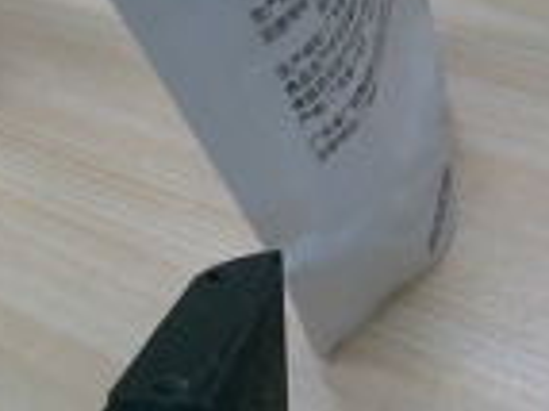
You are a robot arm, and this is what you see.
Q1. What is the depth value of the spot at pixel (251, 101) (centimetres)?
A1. 11.0 centimetres

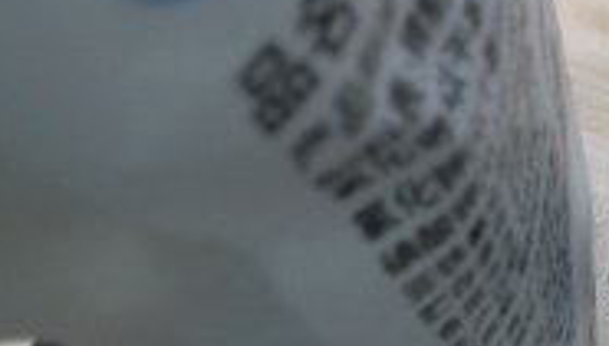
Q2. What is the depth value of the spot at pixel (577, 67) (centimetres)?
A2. 16.0 centimetres

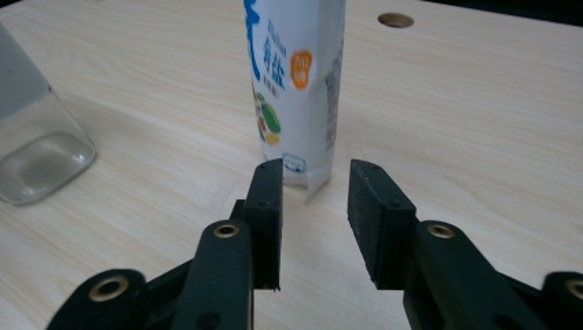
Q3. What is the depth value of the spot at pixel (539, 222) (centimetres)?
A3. 20.7 centimetres

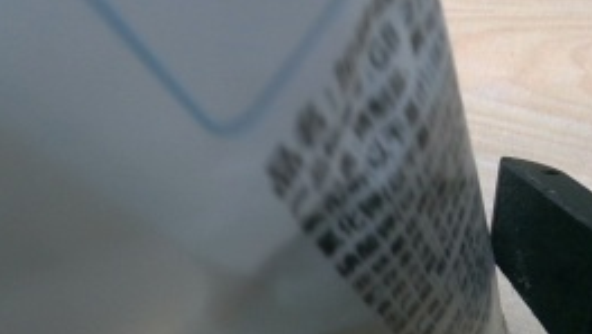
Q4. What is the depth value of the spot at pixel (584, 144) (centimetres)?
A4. 14.4 centimetres

